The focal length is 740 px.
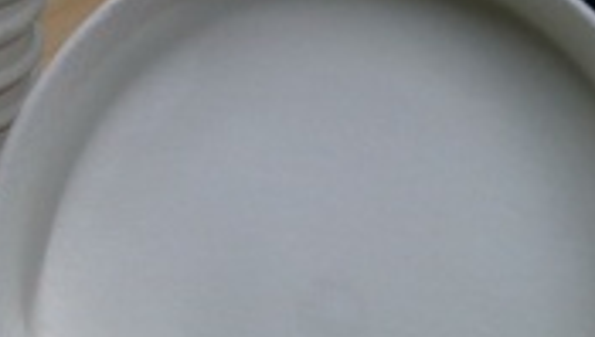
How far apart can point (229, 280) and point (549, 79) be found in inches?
1.52

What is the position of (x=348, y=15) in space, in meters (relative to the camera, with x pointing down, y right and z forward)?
(-0.016, 0.005, 0.078)

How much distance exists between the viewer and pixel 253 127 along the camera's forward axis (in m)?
0.08

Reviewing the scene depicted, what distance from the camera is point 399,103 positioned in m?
0.08

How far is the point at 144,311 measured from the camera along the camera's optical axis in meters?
0.07

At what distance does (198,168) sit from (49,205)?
16 mm

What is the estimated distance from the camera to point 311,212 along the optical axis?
0.08m

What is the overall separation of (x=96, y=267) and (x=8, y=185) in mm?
12

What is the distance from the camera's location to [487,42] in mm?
78

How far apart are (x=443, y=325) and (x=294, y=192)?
0.066 ft

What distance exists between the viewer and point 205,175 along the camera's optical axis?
0.08 metres

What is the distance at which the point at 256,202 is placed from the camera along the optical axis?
77 millimetres

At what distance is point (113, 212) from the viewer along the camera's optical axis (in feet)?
0.25

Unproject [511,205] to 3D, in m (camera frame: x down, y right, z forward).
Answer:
(0.004, 0.022, 0.077)

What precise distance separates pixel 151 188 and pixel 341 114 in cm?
2.1

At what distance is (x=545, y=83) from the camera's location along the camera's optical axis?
0.254 feet

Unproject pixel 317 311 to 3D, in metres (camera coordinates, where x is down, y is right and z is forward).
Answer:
(0.015, 0.002, 0.076)
